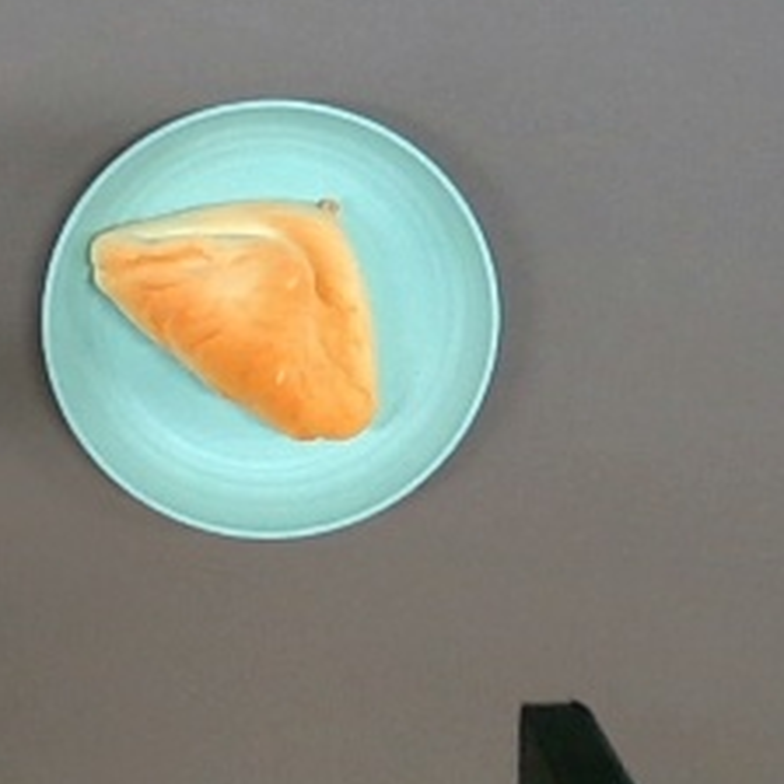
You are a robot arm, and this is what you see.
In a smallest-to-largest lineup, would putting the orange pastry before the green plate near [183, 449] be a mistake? no
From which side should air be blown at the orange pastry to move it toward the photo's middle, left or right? left
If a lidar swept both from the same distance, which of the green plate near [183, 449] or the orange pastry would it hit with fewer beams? the orange pastry
